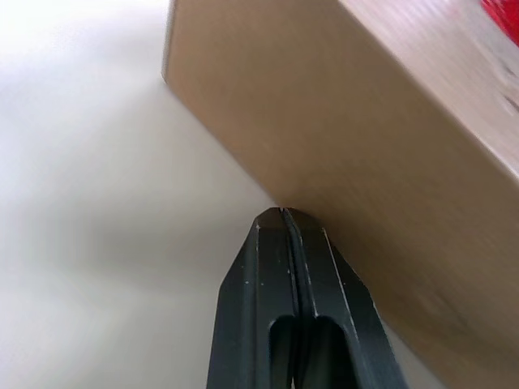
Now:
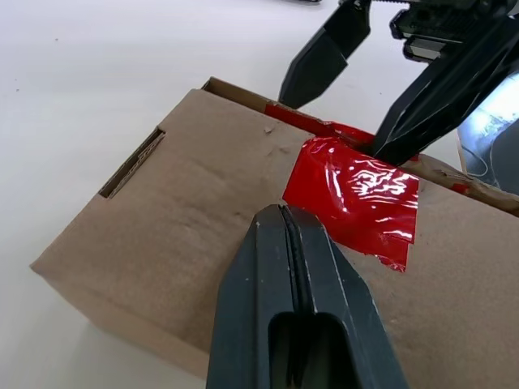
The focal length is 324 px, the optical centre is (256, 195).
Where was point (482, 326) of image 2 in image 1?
out of view
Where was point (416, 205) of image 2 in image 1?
out of view
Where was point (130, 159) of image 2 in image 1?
out of view
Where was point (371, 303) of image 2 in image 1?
on the gripper
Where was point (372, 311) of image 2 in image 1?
on the gripper
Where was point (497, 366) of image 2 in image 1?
out of view
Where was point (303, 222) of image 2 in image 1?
on the gripper
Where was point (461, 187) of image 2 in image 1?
out of view
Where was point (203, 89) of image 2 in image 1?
out of view
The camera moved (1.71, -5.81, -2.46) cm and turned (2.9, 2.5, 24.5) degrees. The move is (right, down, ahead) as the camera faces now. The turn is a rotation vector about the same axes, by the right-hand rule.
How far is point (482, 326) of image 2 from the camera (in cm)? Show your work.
Match in image 1: out of view, so can't triangulate
Estimated depth ≈ 9.1 cm
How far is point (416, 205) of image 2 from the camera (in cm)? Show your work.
Match in image 1: out of view, so can't triangulate
Estimated depth ≈ 11.0 cm
